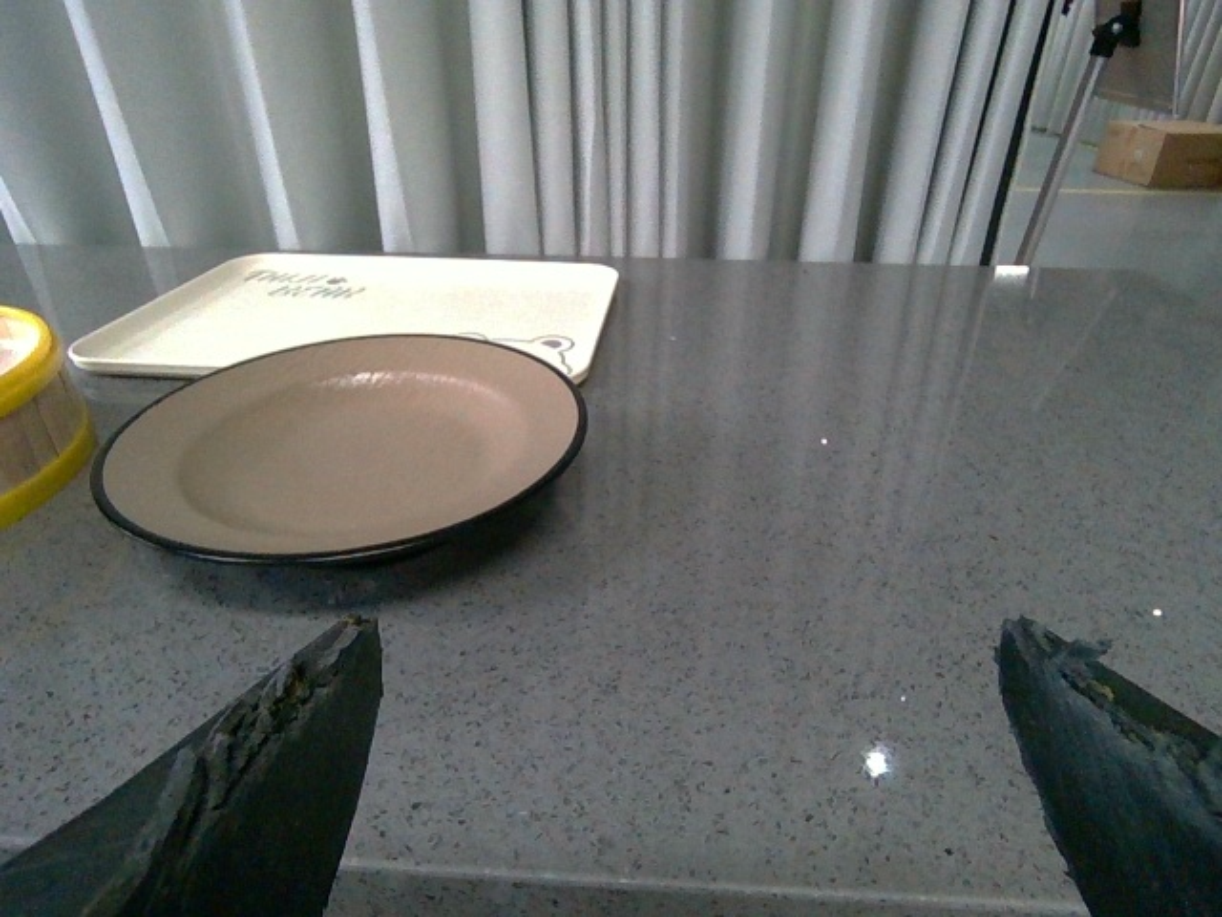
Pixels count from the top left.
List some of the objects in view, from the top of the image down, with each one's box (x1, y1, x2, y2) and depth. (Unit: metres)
1. white curtain: [0, 0, 1044, 264]; 0.742 m
2. cream tray: [69, 254, 619, 382]; 0.655 m
3. yellow round container: [0, 306, 95, 527]; 0.398 m
4. brown plate: [92, 334, 586, 564]; 0.406 m

